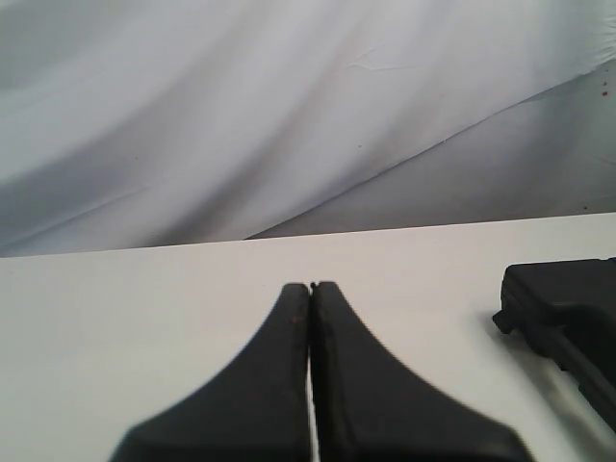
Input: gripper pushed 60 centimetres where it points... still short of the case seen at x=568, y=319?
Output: Nope.
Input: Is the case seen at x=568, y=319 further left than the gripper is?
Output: Nope.
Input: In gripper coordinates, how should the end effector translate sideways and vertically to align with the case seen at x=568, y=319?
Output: 22.8 centimetres right; 16.5 centimetres down.
